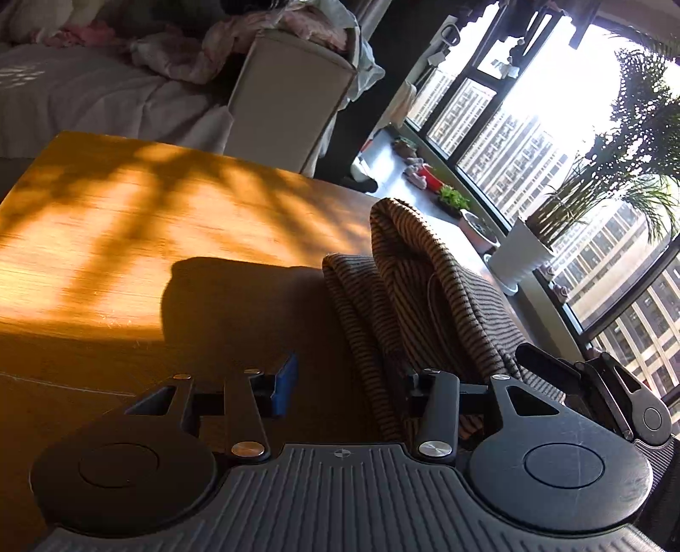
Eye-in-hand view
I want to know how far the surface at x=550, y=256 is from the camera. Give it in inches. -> About 60.0 in
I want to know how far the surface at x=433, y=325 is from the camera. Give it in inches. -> About 6.4 in
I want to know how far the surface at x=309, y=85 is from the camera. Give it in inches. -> About 23.3 in
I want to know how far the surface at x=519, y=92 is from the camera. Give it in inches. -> About 80.9 in
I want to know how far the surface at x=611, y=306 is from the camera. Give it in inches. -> About 54.2 in
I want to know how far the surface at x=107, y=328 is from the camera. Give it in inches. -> About 5.5 in
